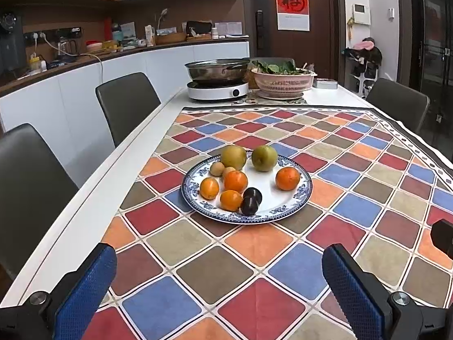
Question: Is the width of the green apple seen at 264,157 too great for fingers that open to 120 millimetres? Reply YES or NO.
Answer: NO.

Question: In this photo, would you say the metal pot seen at 218,72 is down or up from the green apple?
Answer: up

Question: quick depth q: does the metal pot seen at 218,72 need to go farther from the cam or closer to the cam to get to the green apple?
Answer: closer

